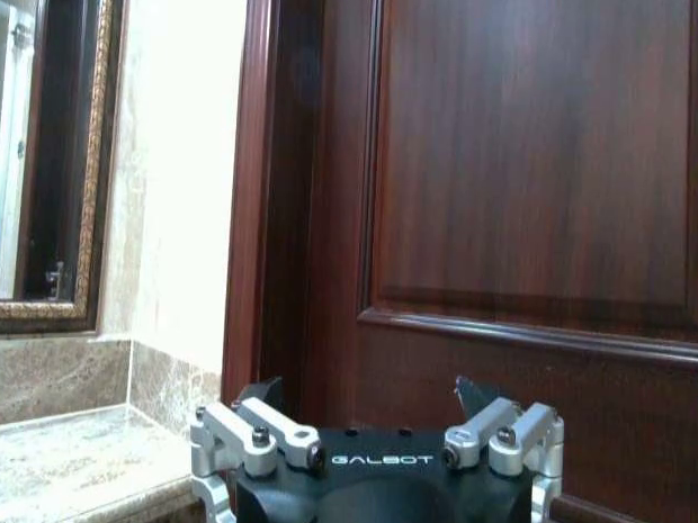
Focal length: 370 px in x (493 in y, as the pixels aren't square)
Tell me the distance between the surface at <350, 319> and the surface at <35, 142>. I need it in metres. 1.550 metres
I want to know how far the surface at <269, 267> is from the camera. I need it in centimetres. 59.8 centimetres
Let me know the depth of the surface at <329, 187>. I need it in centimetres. 63.4 centimetres
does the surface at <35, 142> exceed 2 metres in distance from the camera No
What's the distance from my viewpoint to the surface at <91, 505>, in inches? 18.6 inches
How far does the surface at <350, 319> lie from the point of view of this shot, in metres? 0.583 metres
